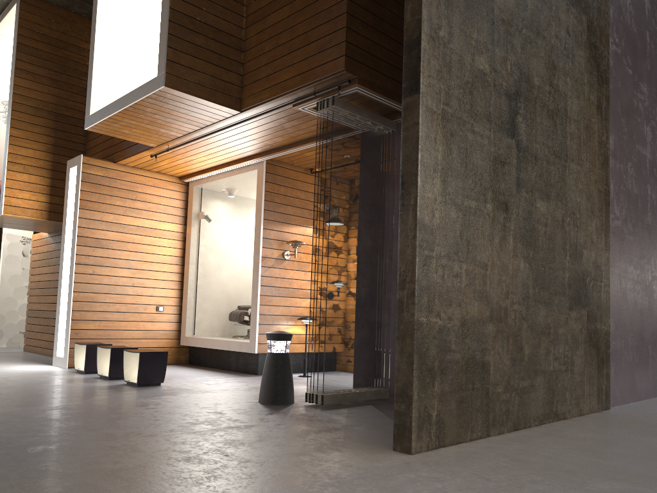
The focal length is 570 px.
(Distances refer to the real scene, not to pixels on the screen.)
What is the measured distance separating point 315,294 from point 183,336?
434 cm

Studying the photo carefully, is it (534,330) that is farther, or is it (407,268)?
(534,330)

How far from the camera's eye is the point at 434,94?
3835 millimetres

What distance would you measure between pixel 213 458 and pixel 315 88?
12.1 ft

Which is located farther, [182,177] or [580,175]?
[182,177]

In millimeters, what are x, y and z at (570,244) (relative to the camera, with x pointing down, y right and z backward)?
(-286, 2251, -5296)

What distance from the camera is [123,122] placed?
6.75 metres

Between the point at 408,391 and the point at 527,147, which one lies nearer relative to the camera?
the point at 408,391

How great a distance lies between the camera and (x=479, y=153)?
4223 mm

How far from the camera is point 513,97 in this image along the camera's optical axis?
15.1 ft

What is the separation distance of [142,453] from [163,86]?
147 inches

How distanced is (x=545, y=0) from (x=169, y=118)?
4095 millimetres

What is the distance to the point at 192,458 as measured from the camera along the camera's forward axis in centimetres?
329

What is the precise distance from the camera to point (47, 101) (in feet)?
29.8

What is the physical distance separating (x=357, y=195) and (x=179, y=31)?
8.06 ft

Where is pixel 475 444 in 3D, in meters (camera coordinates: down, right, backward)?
(1.17, 1.02, -3.93)

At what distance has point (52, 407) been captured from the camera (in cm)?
479

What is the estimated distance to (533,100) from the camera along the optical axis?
4865 millimetres

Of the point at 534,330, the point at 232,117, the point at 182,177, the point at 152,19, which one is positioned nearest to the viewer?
the point at 534,330

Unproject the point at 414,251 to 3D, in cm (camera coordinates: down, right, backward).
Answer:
(-15, 55, -366)

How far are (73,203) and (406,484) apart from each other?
7.14 metres

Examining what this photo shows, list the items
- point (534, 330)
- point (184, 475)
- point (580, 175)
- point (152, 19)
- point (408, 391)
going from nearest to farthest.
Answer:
point (184, 475)
point (408, 391)
point (534, 330)
point (580, 175)
point (152, 19)

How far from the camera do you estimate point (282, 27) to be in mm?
5840
